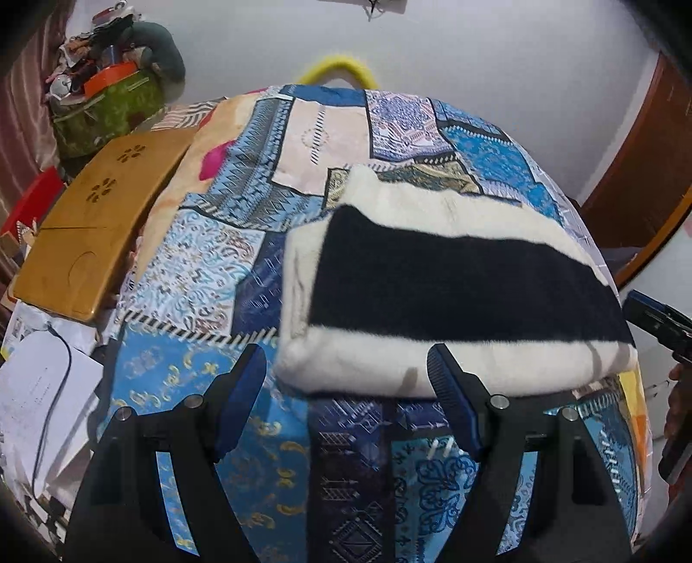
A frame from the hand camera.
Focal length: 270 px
### Find the distance between pixel <303, 383> and the camera. Give it in cm. Digits only.
14.5

### Find the distance between pixel <285, 75> and the camera. Give it in cm. Digits only.
103.6

### Find the distance between the folded knit sweater @ <454, 282> and the camera. Give it in cm. Digits only.
17.5

### Find the distance between pixel <287, 400> and the camera. Give it in cm. Digits only.
16.5

### Find the distance between the patchwork bedspread @ <207, 269> and the camera. Give it in cm. Digits only.
24.0

### Find the distance between pixel <270, 486> and the camera. Give it in cm. Digits only.
12.6

